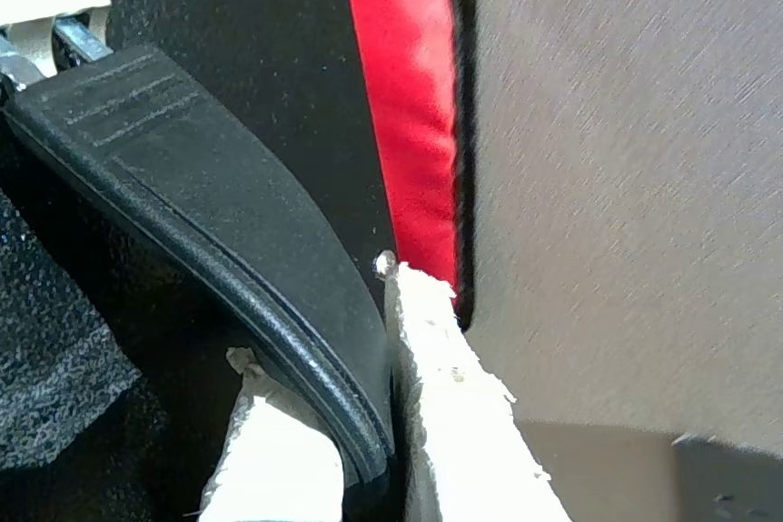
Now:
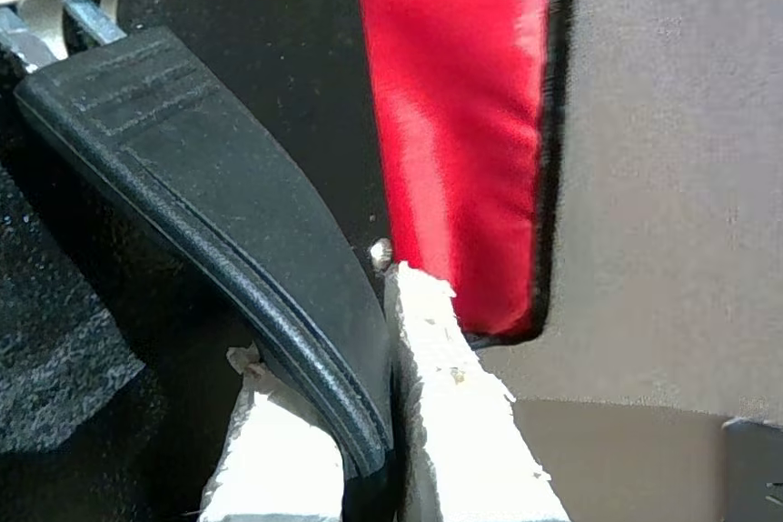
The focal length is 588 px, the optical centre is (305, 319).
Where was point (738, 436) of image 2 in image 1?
[688, 453]
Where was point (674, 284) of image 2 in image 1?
[617, 312]
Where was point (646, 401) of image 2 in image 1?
[603, 421]
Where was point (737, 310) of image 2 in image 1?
[674, 335]
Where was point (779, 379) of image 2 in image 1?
[718, 399]
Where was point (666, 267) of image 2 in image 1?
[608, 297]
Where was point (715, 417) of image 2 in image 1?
[666, 436]
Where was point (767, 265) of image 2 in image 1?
[694, 294]
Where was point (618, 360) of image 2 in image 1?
[574, 383]
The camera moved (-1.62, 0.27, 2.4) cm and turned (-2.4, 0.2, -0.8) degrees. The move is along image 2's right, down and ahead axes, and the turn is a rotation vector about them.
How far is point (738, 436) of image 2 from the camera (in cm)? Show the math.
Same point in image 1: (688, 453)
Lens distortion: small
Corrected for the turn = (688, 453) rotated by (2.4, -0.2, 0.8) degrees = (680, 432)
Shift in x = 680 - 738 = -58 px
Pixels from centre = 680 - 305 = 375 px
Depth = (focal length * move right - pixels from centre * move ahead) / shift = (588 * (-1.62) - 375 * 2.4) / (-58) = (-952.56 - 900) / (-58) = -1852.56 / (-58) = 31.9 cm
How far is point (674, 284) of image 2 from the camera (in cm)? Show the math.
Same point in image 1: (617, 312)
Lens distortion: small
Corrected for the turn = (617, 312) rotated by (2.4, -0.2, 0.8) degrees = (615, 292)
Shift in x = 615 - 674 = -59 px
Pixels from centre = 615 - 305 = 310 px
Depth = (focal length * move right - pixels from centre * move ahead) / shift = (588 * (-1.62) - 310 * 2.4) / (-59) = (-952.56 - 744) / (-59) = -1696.56 / (-59) = 28.8 cm
